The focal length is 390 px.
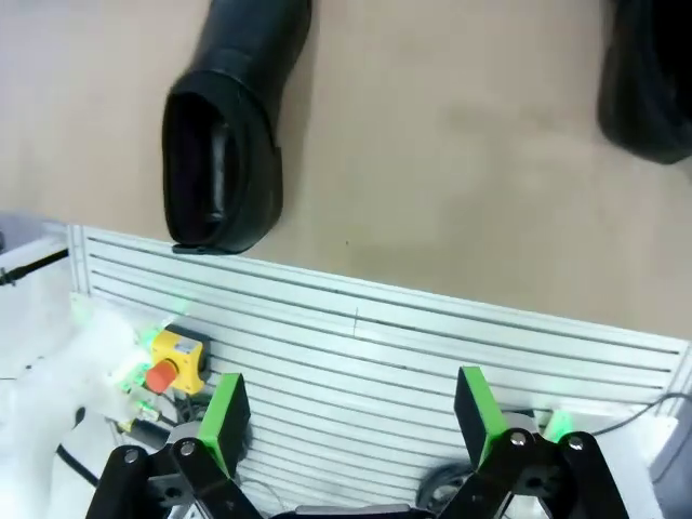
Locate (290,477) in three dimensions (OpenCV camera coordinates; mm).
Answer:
(-100, 383, 641)

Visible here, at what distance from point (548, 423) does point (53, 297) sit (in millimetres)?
983

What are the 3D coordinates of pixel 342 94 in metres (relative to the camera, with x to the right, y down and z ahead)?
(-0.002, -0.130, 0.280)

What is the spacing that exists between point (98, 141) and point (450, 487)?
660 mm

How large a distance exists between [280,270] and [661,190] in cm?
42.9

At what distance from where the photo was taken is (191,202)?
25.8 cm

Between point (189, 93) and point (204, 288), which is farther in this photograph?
point (204, 288)

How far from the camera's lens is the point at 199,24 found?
28.2 centimetres

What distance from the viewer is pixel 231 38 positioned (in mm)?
214

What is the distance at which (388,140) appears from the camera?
0.284 m

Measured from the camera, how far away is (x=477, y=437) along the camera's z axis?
4.29 inches

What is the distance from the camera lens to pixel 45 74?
0.331 m

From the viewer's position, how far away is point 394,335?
1.610 feet

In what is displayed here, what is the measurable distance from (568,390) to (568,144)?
0.359 meters

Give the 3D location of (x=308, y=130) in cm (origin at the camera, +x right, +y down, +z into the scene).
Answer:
(-2.9, -10.7, 29.5)

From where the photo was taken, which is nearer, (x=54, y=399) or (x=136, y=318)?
(x=54, y=399)

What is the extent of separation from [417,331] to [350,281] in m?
0.104

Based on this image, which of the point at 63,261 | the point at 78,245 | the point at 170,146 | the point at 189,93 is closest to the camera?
the point at 189,93

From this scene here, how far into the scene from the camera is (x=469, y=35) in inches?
9.57

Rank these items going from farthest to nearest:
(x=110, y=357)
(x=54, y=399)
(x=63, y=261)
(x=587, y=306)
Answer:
1. (x=63, y=261)
2. (x=110, y=357)
3. (x=54, y=399)
4. (x=587, y=306)

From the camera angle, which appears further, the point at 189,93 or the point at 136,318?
the point at 136,318

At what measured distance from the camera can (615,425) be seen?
0.434 meters

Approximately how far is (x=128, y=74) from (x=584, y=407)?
2.258 feet
